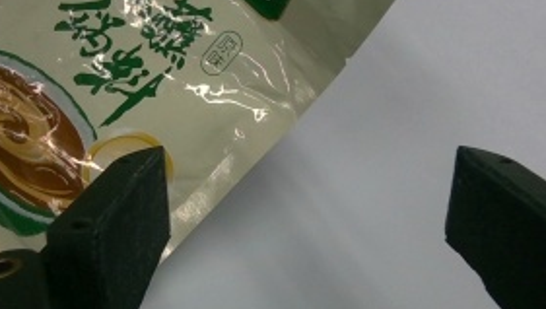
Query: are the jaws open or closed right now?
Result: Open
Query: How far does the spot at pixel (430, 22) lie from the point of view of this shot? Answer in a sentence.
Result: The distance between the lens and the spot at pixel (430, 22) is 22.5 centimeters.
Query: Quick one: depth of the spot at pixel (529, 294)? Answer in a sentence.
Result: The spot at pixel (529, 294) lies at roughly 7.7 centimeters from the camera.
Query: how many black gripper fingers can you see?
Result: Two
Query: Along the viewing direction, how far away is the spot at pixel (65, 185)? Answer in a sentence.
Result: From where the picture was taken, the spot at pixel (65, 185) is about 13.7 centimeters away.
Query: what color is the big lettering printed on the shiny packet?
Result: The big lettering is dark green.
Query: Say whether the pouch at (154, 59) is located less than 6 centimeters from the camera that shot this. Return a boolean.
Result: False
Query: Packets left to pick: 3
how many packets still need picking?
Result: There are 3 packets left to pick.
